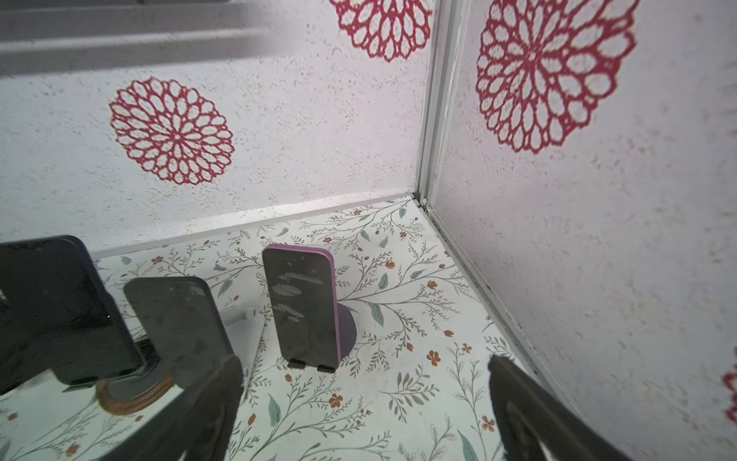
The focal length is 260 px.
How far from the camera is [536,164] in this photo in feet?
1.066

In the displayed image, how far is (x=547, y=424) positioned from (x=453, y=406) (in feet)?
0.884

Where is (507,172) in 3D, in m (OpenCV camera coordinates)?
(0.205, -0.069, 0.372)

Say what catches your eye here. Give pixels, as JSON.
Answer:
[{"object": "large dark phone", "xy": [52, 307]}]

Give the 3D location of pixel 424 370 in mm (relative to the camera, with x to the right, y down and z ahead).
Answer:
(71, 168, 315)

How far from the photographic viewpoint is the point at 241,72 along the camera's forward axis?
403 millimetres

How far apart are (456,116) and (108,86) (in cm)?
54.8

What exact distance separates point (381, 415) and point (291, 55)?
0.483m

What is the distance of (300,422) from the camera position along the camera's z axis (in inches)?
11.05

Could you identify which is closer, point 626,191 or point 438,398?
point 626,191

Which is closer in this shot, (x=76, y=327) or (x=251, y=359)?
(x=76, y=327)

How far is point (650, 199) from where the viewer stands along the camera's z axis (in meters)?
0.222

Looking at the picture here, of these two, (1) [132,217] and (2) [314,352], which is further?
(1) [132,217]

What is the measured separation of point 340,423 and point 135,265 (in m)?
0.433

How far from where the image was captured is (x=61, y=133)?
38.9 cm

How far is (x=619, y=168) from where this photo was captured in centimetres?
23.9

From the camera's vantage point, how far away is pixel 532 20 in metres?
0.295

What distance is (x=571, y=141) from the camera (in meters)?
0.277
